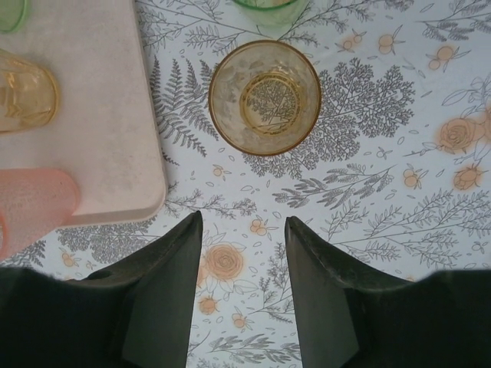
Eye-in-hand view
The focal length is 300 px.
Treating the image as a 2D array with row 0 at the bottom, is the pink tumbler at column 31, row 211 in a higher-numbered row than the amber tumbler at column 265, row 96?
no
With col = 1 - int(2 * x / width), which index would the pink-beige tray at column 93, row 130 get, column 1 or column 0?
column 1
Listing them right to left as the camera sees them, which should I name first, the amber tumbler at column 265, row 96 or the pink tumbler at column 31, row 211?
the amber tumbler
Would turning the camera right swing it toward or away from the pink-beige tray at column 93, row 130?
away from
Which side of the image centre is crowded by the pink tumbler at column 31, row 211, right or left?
left
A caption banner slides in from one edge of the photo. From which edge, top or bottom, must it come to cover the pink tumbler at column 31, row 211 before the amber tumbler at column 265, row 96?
bottom
